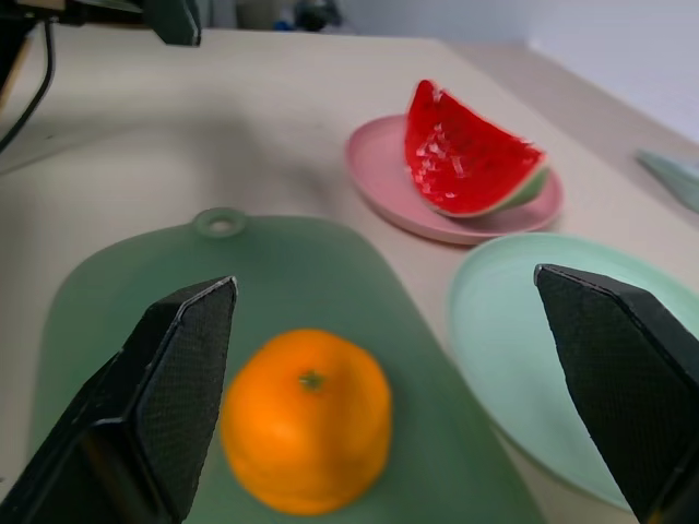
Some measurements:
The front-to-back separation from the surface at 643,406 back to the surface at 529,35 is 69.0 cm.
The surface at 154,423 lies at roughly 6.1 cm from the camera.
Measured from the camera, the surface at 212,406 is 8.4 cm away.
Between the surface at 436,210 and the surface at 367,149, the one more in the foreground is the surface at 436,210.
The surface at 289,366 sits 17.3 cm from the camera.
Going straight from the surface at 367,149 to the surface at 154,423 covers 38.5 cm.
